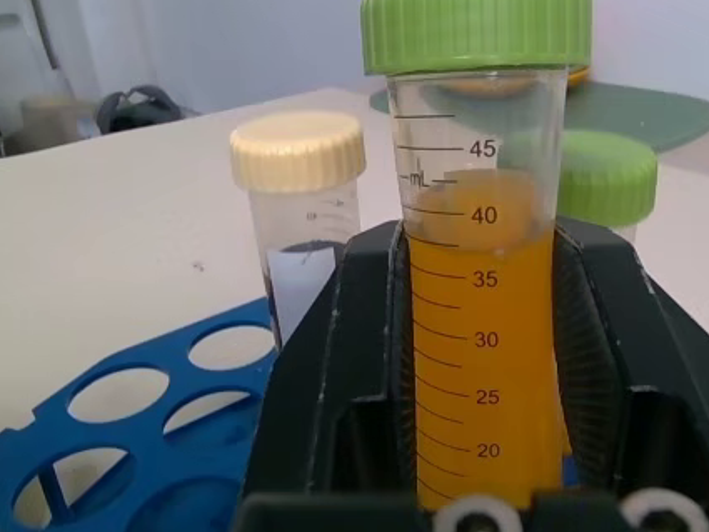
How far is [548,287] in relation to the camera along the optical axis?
99 millimetres

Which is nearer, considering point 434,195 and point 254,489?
point 254,489

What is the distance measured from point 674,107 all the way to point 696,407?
1.848ft

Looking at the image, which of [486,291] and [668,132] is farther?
[668,132]

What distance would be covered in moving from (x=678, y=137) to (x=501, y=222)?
464 mm

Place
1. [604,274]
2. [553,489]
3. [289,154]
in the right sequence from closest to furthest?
[604,274], [553,489], [289,154]

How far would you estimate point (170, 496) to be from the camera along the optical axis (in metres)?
0.153

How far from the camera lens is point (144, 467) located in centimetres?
15.8

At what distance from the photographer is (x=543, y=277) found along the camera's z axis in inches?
3.83

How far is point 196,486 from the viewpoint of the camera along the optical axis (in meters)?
0.155

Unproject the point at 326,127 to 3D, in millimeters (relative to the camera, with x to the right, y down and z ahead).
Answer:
(-7, -33, 158)

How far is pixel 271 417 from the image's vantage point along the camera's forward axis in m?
0.068

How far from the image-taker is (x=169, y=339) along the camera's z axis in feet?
0.692

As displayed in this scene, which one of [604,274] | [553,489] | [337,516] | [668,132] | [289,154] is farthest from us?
[668,132]

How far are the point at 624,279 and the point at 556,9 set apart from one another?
0.034m

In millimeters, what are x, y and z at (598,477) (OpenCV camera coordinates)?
(27, 24, 72)

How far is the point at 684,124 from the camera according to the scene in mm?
509

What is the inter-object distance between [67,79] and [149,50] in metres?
0.305

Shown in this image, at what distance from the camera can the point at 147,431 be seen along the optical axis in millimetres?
172

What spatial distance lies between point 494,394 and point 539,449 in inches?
0.63

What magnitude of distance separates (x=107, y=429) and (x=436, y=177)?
0.126 metres

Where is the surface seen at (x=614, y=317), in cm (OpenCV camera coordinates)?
(2.9, 0.6, 7.2)

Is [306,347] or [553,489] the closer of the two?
[306,347]
